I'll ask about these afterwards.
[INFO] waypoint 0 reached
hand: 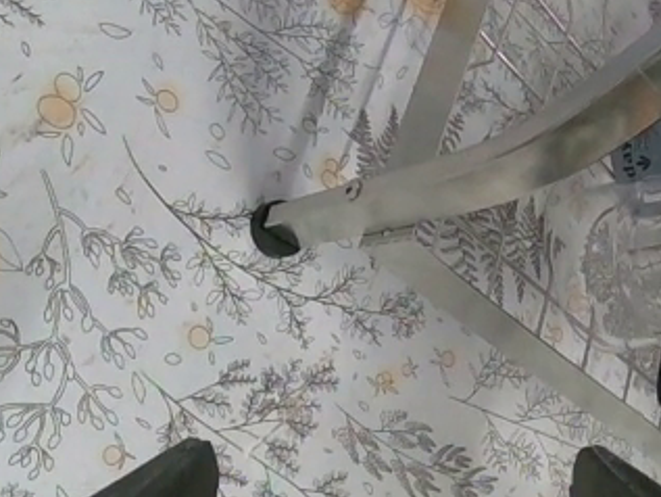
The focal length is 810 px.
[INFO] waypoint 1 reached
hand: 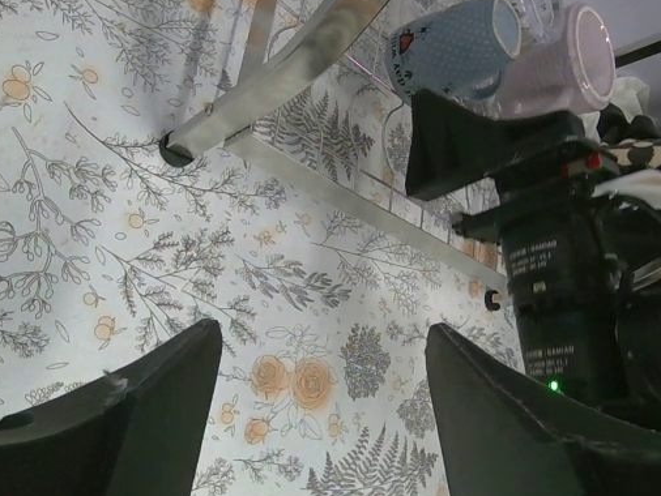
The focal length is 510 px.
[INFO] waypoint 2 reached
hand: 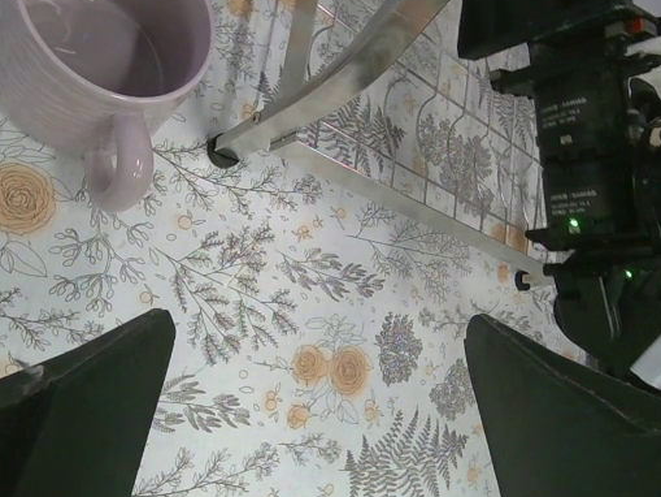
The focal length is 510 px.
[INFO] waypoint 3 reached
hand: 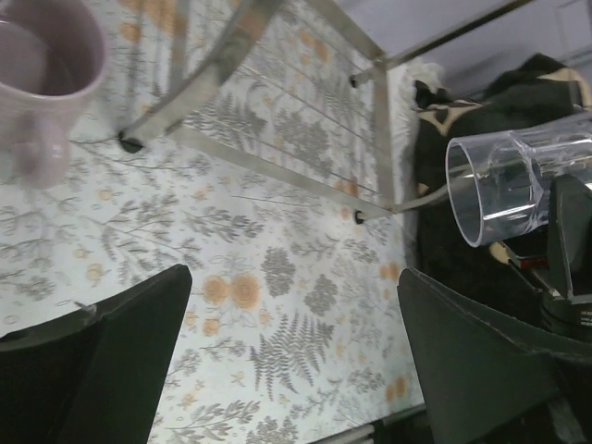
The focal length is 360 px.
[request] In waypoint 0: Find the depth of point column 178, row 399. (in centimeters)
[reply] 30.6
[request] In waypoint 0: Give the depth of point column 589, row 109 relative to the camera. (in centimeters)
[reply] 21.5
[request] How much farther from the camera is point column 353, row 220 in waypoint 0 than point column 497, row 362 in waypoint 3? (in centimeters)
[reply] 22.1
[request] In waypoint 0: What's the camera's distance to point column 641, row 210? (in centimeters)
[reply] 37.4
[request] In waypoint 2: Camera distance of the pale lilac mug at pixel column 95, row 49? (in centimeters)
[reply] 29.7
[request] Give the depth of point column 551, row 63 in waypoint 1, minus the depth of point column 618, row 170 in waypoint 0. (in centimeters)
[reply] 6.5
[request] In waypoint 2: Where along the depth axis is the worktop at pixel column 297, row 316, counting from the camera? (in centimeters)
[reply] 37.7
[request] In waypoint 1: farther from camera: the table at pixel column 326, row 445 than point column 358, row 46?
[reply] No.
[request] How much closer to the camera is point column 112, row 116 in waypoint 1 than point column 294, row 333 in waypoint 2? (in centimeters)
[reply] 6.4
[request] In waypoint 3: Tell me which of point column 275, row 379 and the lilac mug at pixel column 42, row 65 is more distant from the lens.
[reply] point column 275, row 379
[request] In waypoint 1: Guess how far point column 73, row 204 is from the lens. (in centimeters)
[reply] 28.9
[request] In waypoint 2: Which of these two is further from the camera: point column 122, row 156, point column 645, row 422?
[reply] point column 122, row 156
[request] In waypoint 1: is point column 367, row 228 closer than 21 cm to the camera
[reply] No.
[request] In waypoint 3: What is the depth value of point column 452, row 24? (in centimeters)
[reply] 72.5
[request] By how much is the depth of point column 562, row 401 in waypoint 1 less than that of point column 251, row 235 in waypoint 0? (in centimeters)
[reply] 24.7
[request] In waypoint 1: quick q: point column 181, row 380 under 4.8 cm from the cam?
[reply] No.
